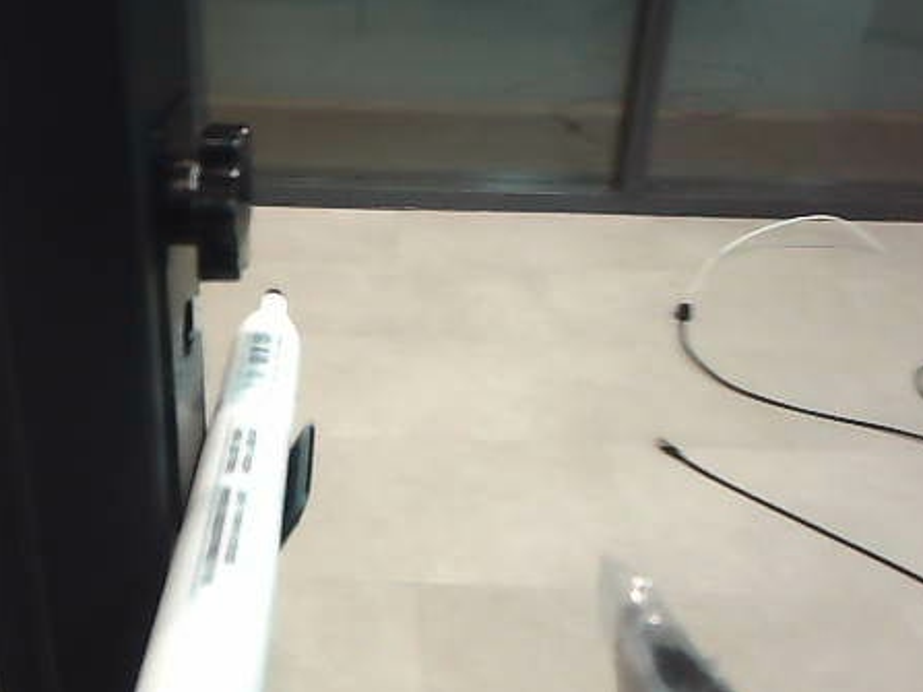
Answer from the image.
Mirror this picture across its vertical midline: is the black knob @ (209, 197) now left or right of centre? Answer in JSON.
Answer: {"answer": "right"}
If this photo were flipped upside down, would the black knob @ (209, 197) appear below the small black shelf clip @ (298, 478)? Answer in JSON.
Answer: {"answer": "yes"}
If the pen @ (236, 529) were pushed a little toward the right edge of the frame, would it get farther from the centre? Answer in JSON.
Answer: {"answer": "no"}
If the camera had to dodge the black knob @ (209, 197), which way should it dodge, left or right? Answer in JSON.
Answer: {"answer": "right"}
